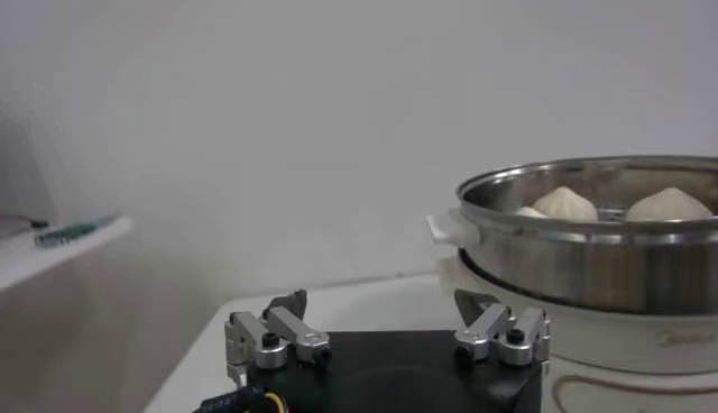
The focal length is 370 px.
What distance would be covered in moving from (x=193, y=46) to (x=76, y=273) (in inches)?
20.18

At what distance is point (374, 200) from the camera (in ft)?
2.313

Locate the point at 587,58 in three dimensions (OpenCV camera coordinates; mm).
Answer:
(396, -266, 643)

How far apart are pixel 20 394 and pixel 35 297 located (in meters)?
0.236

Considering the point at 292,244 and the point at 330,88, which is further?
the point at 292,244

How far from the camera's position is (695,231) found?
9.71 inches

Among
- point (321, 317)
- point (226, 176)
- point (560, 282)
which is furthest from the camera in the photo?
point (226, 176)

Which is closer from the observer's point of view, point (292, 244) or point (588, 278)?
point (588, 278)

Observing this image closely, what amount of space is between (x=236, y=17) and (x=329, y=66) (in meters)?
0.176

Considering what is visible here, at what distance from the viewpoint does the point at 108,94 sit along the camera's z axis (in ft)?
2.156

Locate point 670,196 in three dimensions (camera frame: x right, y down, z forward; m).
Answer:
(0.325, -0.014, 0.385)

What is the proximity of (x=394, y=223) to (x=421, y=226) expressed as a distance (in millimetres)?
53

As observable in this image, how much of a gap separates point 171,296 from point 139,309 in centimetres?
7.5

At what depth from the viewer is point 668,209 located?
37.7 centimetres

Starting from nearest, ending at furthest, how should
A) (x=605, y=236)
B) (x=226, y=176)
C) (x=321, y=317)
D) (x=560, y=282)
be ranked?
(x=605, y=236)
(x=560, y=282)
(x=321, y=317)
(x=226, y=176)

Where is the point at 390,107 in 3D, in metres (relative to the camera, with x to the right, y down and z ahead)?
(0.051, -0.185, 0.662)

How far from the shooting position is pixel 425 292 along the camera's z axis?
26.17 inches

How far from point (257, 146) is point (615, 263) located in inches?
22.93

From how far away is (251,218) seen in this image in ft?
2.345

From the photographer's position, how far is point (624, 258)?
0.865 ft

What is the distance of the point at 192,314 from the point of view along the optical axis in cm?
76.5

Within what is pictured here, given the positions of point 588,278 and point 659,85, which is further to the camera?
point 659,85

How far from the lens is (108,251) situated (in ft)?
2.398
